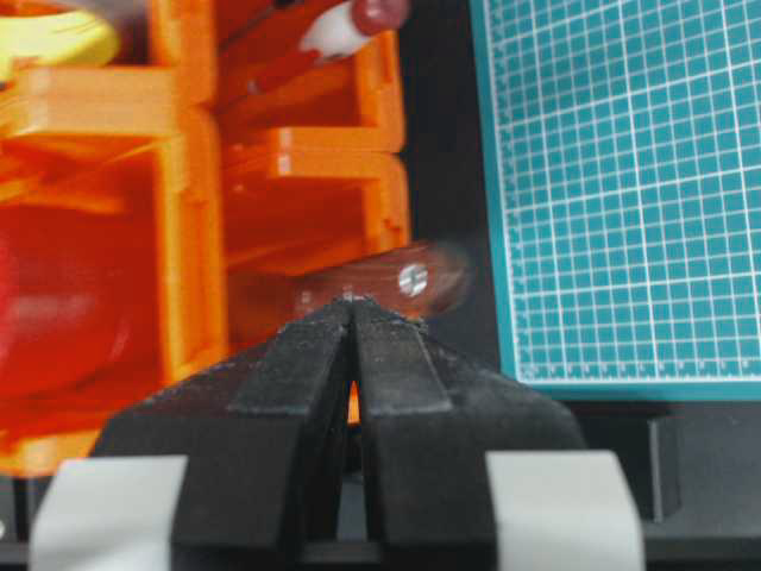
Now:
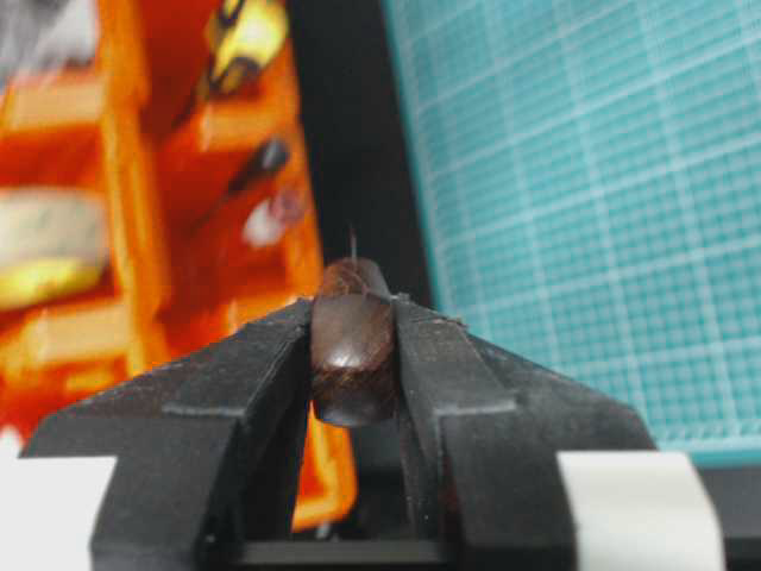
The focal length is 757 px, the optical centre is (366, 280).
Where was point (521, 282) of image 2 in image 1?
[591, 189]
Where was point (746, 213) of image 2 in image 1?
out of view
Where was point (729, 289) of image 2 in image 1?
out of view
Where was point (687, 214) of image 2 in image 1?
out of view
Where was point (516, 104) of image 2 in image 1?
out of view
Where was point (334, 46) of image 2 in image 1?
out of view
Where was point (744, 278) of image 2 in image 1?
out of view
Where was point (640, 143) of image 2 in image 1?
out of view
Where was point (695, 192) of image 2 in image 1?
out of view
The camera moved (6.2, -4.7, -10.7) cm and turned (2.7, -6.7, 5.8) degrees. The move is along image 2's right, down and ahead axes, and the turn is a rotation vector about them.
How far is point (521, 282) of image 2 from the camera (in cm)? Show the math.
Same point in image 1: (591, 189)
Lens distortion: small
With the camera's turn undone = (591, 189) rotated by (-2.7, 6.7, -5.8) degrees = (680, 194)
Disparity in x = 680 - 521 = 159 px
Pixels from centre = 680 - 366 = 314 px
Depth = (focal length * move right - pixels from centre * move ahead) / disparity = (757 * 6.2 - 314 * (-10.7)) / 159 = (4693.4 - (-3359.8)) / 159 = 8053.2 / 159 = 50.6 cm
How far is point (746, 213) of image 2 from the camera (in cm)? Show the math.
Same point in image 1: out of view, so can't triangulate
Depth by eye ~ 39.9 cm
